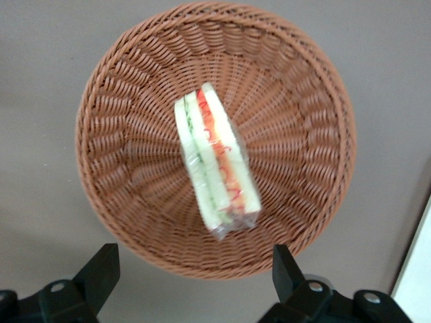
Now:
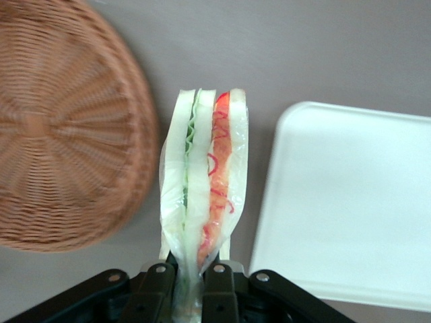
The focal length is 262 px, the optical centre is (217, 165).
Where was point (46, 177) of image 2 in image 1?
hidden
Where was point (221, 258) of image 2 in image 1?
on the gripper
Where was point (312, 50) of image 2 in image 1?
out of view
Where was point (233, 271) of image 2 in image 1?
on the gripper
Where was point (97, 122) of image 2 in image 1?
[273, 151]
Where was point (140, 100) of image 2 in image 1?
[351, 136]
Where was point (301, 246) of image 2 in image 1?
out of view
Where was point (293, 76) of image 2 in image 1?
out of view
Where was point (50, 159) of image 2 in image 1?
hidden
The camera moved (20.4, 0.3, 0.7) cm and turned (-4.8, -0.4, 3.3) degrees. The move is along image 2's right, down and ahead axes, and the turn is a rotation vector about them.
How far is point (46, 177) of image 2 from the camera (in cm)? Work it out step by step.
Match in image 1: hidden, so can't triangulate
Depth by eye ≈ 32.1 cm
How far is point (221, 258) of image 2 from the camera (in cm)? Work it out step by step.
Match in image 1: it moves with the camera, so can't triangulate
Depth by eye ≈ 13.8 cm
